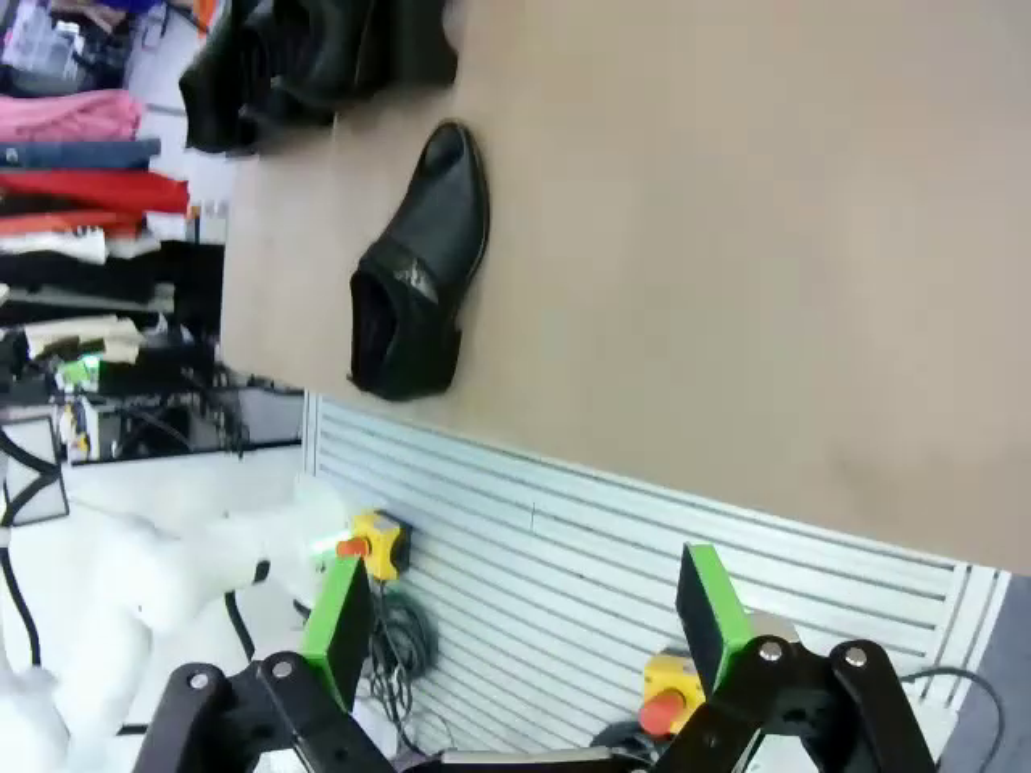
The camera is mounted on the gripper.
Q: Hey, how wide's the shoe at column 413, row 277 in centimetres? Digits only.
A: 9.9
